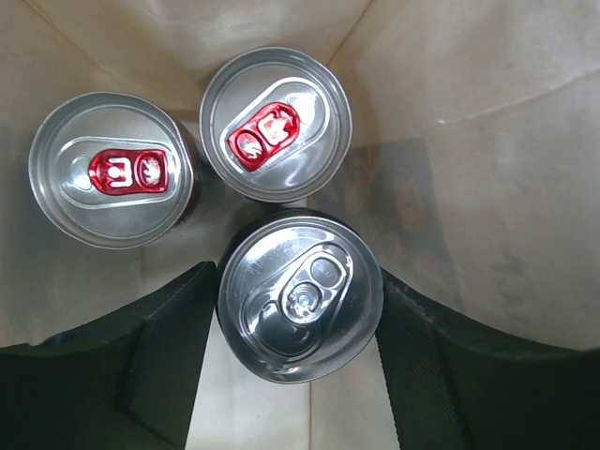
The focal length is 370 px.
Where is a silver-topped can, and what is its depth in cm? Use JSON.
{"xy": [276, 119], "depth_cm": 12.2}
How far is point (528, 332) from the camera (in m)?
0.088
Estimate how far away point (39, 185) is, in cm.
11.6
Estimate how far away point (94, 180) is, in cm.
11.8
